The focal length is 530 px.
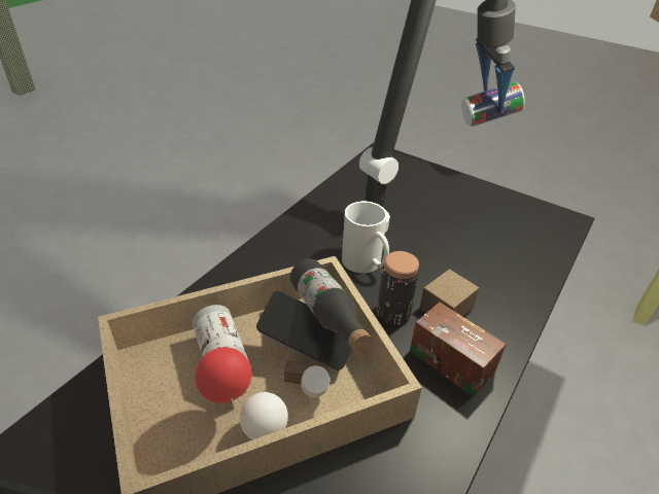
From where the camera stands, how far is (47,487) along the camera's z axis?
68.5 cm

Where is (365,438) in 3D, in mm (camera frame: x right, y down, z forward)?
(51, 274, 754)

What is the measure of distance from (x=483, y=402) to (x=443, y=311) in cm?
15.1

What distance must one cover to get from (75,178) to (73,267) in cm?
66.1

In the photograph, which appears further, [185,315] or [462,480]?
[185,315]

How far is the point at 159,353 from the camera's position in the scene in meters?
0.853

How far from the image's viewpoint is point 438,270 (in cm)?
103.7

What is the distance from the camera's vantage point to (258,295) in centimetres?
91.0

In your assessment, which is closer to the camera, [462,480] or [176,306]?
[462,480]

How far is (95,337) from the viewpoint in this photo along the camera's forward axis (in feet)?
5.874

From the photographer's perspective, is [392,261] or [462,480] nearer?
[462,480]

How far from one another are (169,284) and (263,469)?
4.619ft

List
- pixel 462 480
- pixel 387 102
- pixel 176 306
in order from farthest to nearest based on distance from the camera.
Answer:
pixel 387 102
pixel 176 306
pixel 462 480

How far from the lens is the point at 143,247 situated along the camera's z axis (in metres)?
2.156

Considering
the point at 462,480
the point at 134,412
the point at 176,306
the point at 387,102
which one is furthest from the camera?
the point at 387,102

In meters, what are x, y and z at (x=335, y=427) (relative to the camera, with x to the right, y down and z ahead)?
(0.008, 0.242, 0.705)

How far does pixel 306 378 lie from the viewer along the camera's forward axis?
2.531 feet

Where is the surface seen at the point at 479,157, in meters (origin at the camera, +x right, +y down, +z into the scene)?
(0.799, -0.475, 2.815)

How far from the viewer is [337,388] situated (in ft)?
2.671

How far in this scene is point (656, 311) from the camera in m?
1.981

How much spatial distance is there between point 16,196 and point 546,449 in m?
2.371

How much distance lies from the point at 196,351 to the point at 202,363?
0.163 metres

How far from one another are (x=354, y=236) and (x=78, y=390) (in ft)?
1.696
